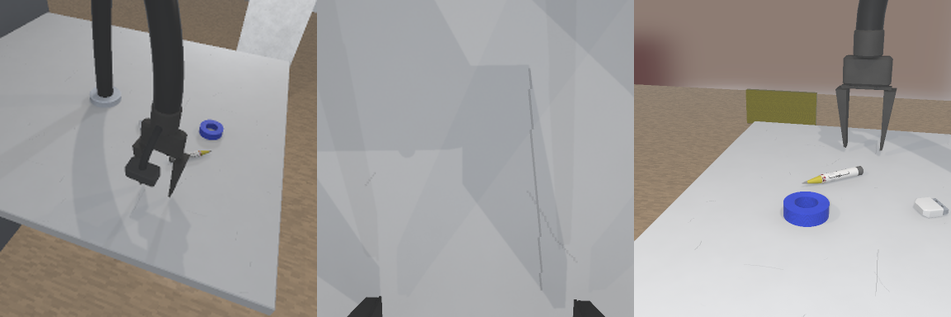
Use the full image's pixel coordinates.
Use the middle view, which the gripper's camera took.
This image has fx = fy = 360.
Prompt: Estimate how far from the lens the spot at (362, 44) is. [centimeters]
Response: Roughly 11.5cm.

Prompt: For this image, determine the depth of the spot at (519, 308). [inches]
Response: The depth is 5.1in.

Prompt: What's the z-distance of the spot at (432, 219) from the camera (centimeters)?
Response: It's roughly 12.4cm from the lens.

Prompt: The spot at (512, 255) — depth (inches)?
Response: Around 5.0in.

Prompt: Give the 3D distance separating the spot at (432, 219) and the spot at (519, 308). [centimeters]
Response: About 4.6cm apart.

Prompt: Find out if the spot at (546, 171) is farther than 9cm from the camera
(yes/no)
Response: yes

